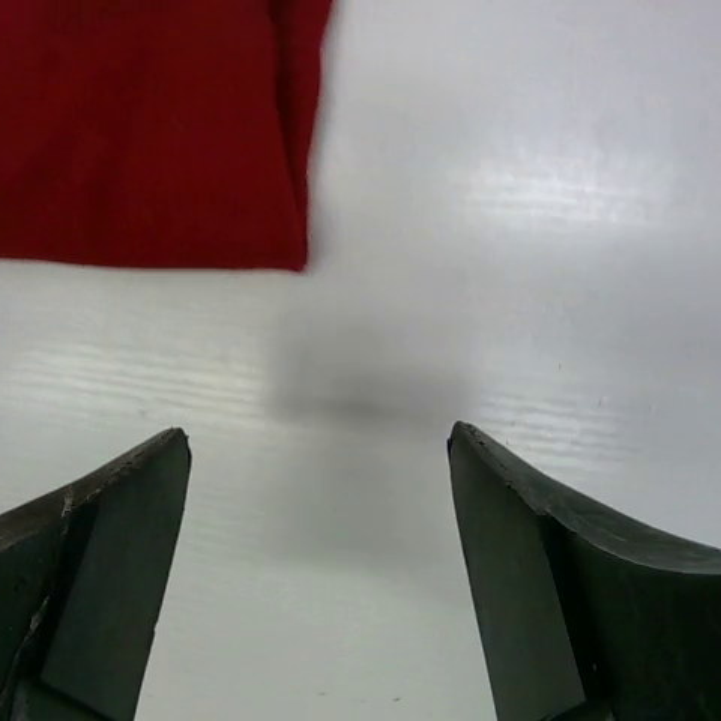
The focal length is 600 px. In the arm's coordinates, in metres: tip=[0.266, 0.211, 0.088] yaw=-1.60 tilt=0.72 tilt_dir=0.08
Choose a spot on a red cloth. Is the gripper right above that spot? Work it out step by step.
Red cloth: at (131, 134)
Going straight down, the gripper lands at: (341, 393)
Offset right in the picture: about -0.066 m
Offset up in the picture: about 0.086 m
Picture right, in the arm's axes = (cos(yaw), sin(yaw)) = (cos(-1.60), sin(-1.60)) = (-0.029, -1.000)
Picture up, in the arm's axes = (-sin(yaw), cos(yaw)) = (1.000, -0.029)
Move = offset right * picture right + offset up * picture up = -0.066 * (-0.029, -1.000) + 0.086 * (1.000, -0.029) = (0.088, 0.064) m
Goal = tip + move = (0.266, 0.211) + (0.088, 0.064) = (0.354, 0.275) m
Distance to move = sqrt(0.088^2 + 0.064^2) = 0.109 m
Lined up (within 0.02 m)? 0.109 >= 0.02, so no
